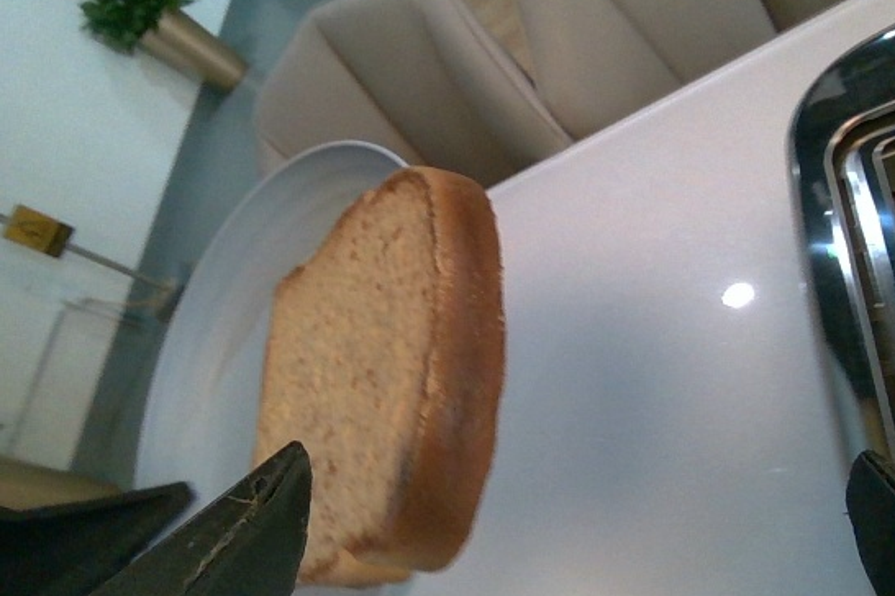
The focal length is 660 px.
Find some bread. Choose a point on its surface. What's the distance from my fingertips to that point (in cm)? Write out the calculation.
Where the fingertips would meet: at (575, 469), depth: about 10.0 cm
Bread: at (386, 367), depth: about 16.3 cm
Ahead = object depth - fingertip depth = 16.3 - 10.0 = 6.3 cm
Right of the fingertips: about -4.3 cm
Down from the fingertips: about -1.1 cm
Distance = sqrt(ahead^2 + right^2 + down^2) = sqrt(6.3^2 + (-4.3)^2 + (-1.1)^2) = 7.7 cm
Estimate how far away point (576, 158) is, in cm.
64.2
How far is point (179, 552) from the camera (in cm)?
7.4
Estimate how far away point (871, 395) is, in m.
0.199
